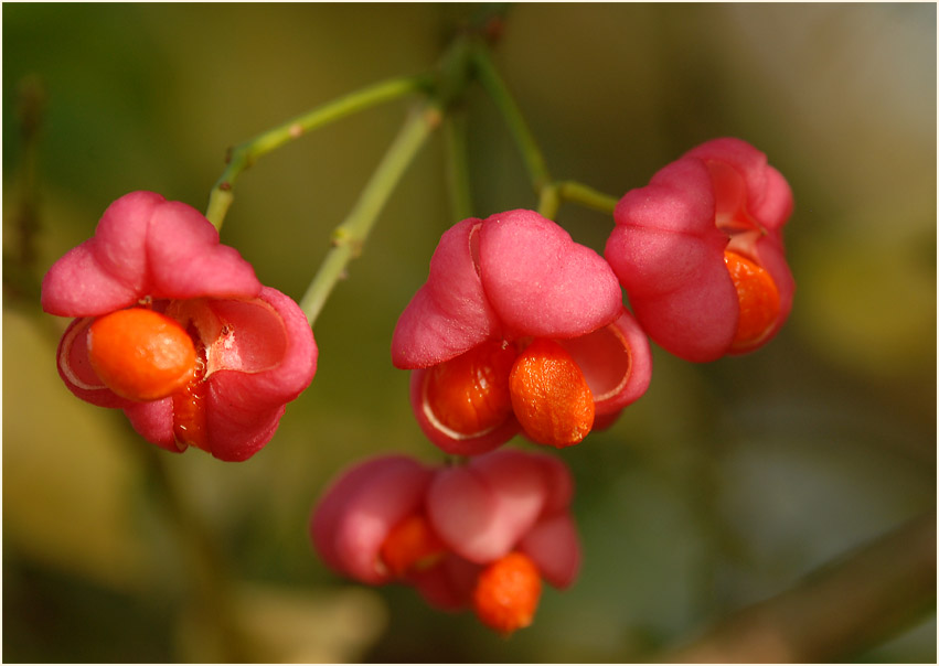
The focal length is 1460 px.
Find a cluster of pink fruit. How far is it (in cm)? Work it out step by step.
Position in the image: (456, 348)
Edge pixels: (75, 393), (787, 315)
Span in pixels = √((787 − 75)² + (393 − 315)²) = 716 px
Real span ≈ 4.0 cm
Distance from the camera = focal length × real span ÷ span in pixels = 1460 × 4.0 ÷ 716 = 8.2 cm
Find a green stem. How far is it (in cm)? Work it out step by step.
Position in the image: (298, 131)
Edge pixels: (210, 195), (426, 76)
Span in pixels = √((426 − 210)² + (195 − 76)²) = 247 px
Real span ≈ 1.5 cm
Distance from the camera = focal length × real span ÷ span in pixels = 1460 × 1.5 ÷ 247 = 8.9 cm
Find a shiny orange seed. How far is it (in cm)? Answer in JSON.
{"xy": [551, 395], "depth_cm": 8.1}
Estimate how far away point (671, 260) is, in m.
0.082
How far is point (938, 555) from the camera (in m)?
0.105
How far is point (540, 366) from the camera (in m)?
0.082
